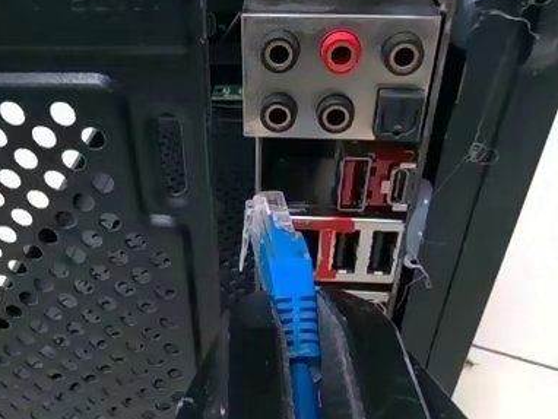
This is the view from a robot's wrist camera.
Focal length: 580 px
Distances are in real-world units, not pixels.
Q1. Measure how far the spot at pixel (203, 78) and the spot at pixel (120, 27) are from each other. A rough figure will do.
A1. Approximately 2 cm.

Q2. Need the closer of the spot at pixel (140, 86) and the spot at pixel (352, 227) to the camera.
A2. The spot at pixel (140, 86).

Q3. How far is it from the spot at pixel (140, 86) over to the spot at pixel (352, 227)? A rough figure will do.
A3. It's about 6 cm.

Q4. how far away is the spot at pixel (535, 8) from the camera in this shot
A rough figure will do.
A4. Close to 11 cm.

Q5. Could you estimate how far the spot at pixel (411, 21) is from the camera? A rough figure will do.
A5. Maybe 11 cm.

